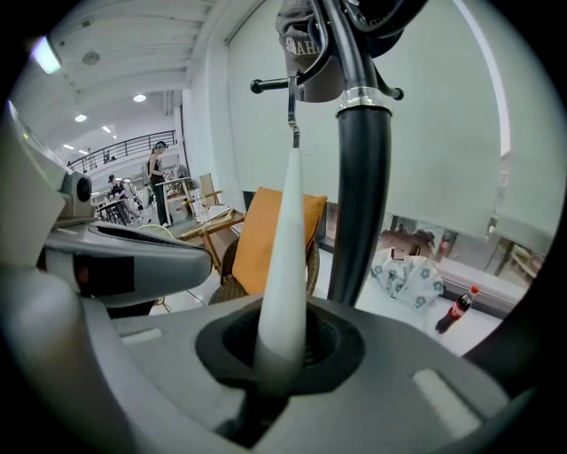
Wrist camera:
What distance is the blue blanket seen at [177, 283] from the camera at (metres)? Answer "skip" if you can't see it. skip
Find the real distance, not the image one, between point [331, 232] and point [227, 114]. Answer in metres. about 1.499 m
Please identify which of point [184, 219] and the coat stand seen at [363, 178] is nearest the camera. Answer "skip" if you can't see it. the coat stand seen at [363, 178]
